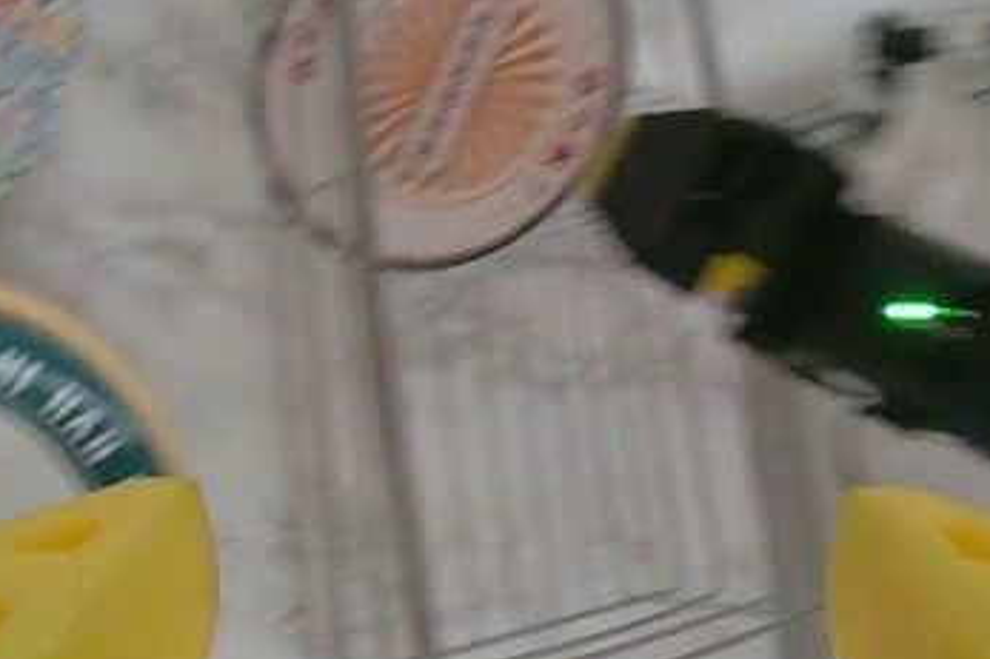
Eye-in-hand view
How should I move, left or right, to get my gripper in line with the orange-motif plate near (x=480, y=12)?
Left

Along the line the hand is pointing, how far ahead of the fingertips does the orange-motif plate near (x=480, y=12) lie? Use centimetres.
39.9 centimetres

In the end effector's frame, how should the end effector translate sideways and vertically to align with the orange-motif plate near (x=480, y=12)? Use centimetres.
2.2 centimetres to the left, 10.0 centimetres down

